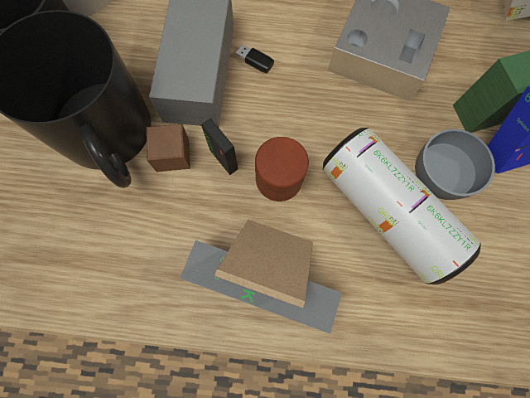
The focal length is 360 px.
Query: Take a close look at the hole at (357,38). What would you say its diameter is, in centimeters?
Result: 2 cm
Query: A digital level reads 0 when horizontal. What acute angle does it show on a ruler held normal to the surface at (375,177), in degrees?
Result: 69°
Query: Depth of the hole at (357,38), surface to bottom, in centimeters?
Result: 2 cm
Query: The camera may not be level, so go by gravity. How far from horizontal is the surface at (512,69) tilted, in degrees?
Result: 0°
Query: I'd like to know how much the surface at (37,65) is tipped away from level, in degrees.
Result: 89°
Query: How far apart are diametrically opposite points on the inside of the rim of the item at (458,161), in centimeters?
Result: 6 cm
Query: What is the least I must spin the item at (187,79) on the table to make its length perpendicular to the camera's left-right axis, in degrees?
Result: 3°
